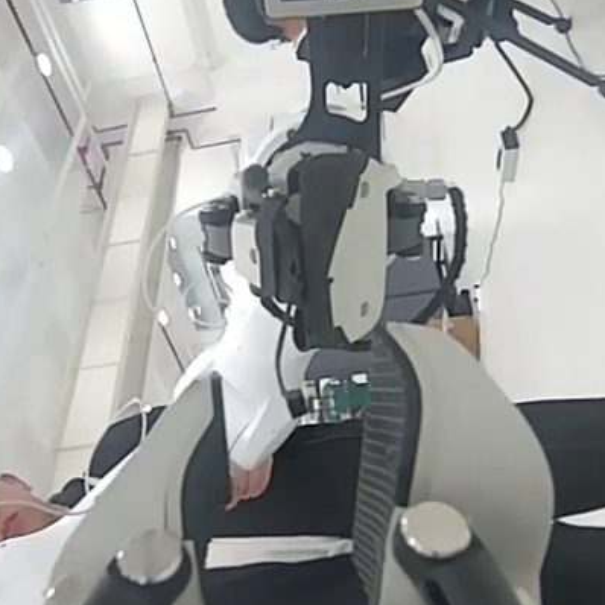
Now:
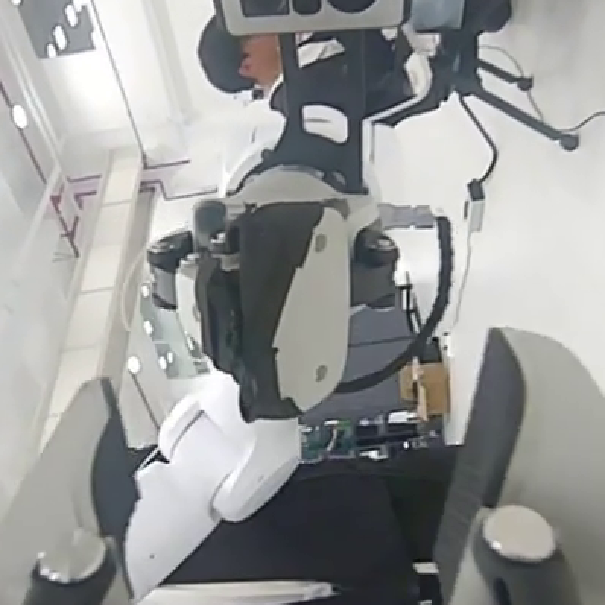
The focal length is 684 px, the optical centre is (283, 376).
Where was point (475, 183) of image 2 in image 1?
[509, 130]
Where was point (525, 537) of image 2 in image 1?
moved
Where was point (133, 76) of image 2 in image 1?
[157, 21]
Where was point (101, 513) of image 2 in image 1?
moved
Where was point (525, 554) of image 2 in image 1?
moved
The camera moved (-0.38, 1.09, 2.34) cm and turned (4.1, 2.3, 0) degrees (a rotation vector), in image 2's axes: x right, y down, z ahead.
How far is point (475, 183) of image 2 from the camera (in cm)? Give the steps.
In image 1: (509, 130)
Lens distortion: small
Without the rotation = (509, 130) rotated by (-4.1, -2.3, 0) degrees = (474, 187)
Shift in y = 187 - 183 = 4 px, too small to triangulate
Depth by eye ≈ 338.8 cm
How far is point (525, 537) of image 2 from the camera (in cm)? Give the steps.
In image 1: it moved, so can't triangulate
Depth by eye ≈ 7.9 cm
